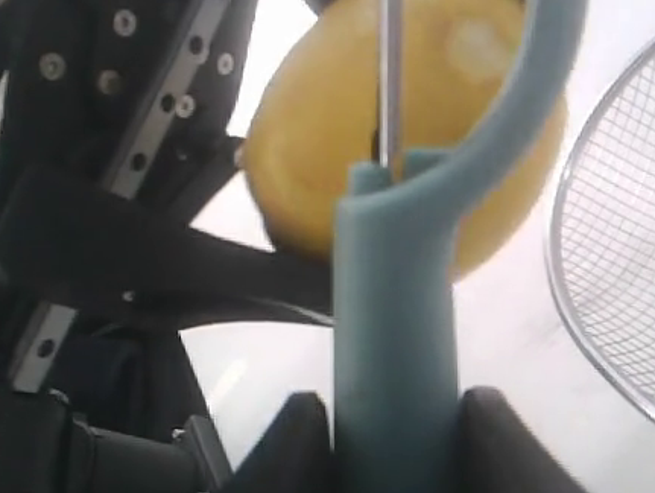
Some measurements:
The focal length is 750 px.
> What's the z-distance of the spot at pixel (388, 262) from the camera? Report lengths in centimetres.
9.8 cm
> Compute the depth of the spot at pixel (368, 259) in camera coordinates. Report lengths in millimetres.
99 mm
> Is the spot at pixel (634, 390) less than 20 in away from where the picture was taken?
yes
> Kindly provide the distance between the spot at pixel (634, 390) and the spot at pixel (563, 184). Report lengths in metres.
0.110 m
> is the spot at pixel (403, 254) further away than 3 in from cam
yes
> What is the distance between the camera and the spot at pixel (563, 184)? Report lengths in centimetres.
35.0 cm
